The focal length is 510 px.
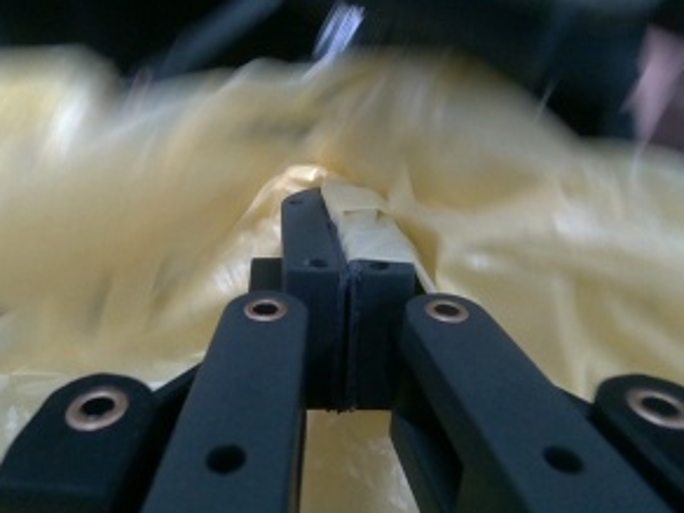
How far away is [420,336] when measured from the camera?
80 mm

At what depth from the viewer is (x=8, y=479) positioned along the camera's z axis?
0.05 m

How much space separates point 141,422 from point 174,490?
12 millimetres

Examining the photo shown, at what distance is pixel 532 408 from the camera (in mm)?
65

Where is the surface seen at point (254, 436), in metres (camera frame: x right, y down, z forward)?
(-0.010, 0.020, 0.056)

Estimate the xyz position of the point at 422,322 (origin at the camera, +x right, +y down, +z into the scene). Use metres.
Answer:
(0.013, 0.010, 0.083)

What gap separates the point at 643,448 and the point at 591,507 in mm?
14

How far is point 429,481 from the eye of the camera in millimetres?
78

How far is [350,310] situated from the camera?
94mm

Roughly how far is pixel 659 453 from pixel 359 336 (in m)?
0.05

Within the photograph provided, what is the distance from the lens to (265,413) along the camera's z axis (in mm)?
60

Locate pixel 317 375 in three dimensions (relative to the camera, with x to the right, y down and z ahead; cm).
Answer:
(-0.5, 2.2, 9.4)

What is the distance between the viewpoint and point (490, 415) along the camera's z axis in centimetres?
6.3

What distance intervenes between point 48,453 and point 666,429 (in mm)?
71

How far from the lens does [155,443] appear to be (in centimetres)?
6.1

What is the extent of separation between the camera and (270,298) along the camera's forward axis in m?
0.09
